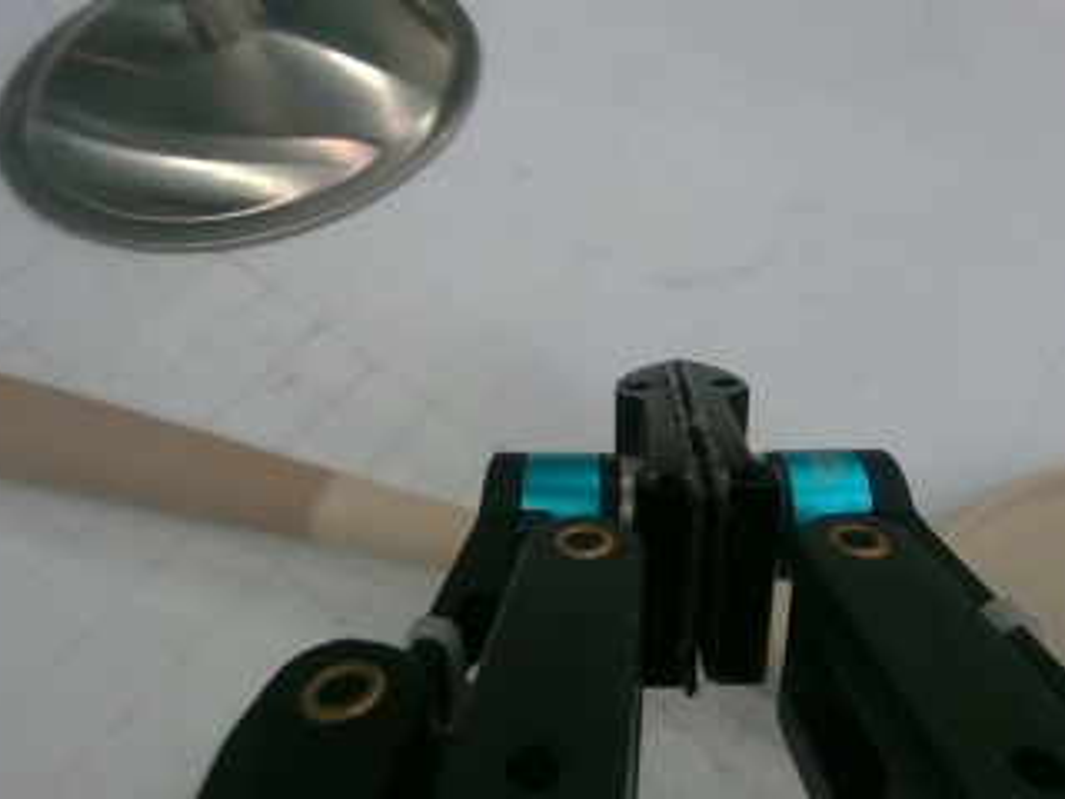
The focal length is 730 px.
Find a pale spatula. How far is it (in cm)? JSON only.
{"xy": [144, 454], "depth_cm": 15.3}
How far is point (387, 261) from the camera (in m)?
0.191
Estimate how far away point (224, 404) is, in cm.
16.8
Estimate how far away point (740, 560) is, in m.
0.073
